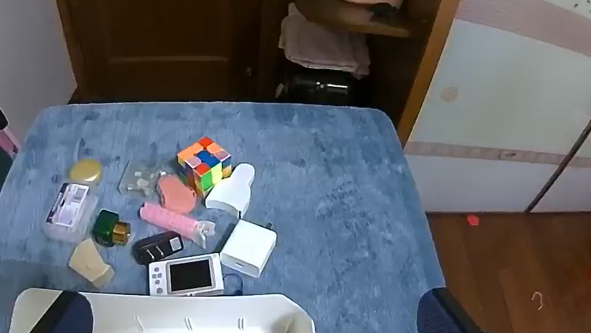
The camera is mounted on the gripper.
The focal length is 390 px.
[request] Sliding the white handheld console at <186, 275> straight sideways out of the frame, which way is the longer trip, left or right?
[reply] right
[request] Starting at the green bottle at <111, 227> in the picture, which horizontal direction leads away from the colour cube at <203, 165>, right or left?
[reply] left
[request] After spinning the image half a turn, is the white handheld console at <186, 275> on the left-hand side?
[reply] no
